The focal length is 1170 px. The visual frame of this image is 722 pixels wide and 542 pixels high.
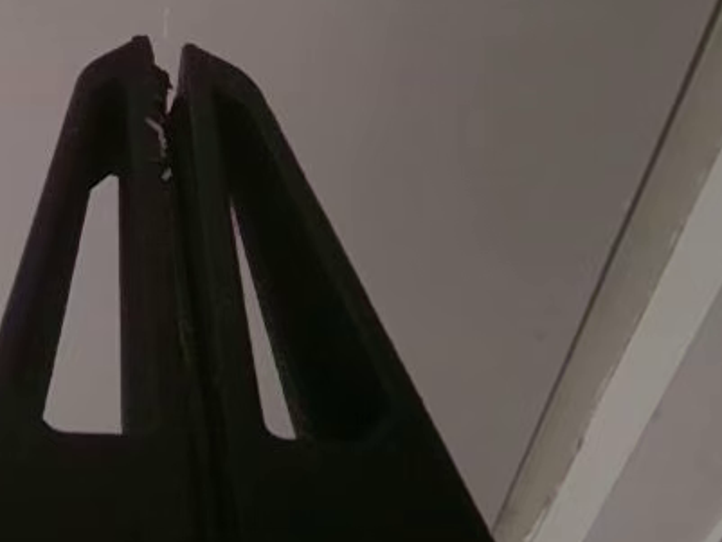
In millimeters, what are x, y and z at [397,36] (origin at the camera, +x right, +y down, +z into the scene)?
(15, -105, 535)

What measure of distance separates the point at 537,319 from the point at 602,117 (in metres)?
0.15

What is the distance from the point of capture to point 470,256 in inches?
25.93

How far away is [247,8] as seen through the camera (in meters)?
0.50

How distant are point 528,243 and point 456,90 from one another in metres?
0.12

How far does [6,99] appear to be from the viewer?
1.682 feet

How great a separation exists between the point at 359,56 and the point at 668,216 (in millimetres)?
207

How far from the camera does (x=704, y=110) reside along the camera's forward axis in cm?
61.0

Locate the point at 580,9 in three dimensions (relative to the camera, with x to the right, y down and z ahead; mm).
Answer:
(94, -117, 545)

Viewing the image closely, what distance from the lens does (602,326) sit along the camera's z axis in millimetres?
724

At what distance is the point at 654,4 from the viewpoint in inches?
21.72

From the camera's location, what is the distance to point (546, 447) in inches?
31.81

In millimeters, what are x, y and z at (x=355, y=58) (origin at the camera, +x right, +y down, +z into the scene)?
(-3, -97, 539)

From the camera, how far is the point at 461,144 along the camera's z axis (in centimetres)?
59.4

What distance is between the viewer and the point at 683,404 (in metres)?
0.72
